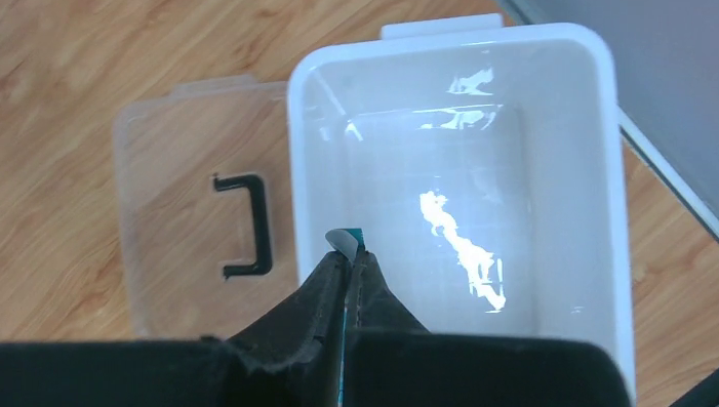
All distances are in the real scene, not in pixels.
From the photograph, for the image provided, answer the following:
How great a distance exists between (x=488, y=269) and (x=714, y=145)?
173 millimetres

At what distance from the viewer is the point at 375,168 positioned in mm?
350

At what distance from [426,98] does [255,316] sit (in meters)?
0.219

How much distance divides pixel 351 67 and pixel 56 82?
0.961 feet

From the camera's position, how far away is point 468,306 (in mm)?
343

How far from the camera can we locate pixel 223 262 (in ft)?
1.192

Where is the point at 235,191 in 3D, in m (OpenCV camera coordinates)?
(-0.102, -0.010, 0.363)

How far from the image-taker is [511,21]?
0.354m

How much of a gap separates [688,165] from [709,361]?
0.149 metres

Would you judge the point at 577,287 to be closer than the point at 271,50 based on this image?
Yes

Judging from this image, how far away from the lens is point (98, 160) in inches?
14.74

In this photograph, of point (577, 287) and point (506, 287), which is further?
point (506, 287)

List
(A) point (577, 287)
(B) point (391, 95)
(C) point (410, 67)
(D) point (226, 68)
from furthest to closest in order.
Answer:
(D) point (226, 68), (B) point (391, 95), (A) point (577, 287), (C) point (410, 67)

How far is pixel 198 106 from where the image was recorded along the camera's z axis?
366 millimetres

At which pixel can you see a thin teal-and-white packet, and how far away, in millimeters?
(343,239), 145 millimeters

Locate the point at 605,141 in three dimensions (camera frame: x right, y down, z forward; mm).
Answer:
(123, -31, 218)

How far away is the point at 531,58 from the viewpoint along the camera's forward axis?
249 millimetres

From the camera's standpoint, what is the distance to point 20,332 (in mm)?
381
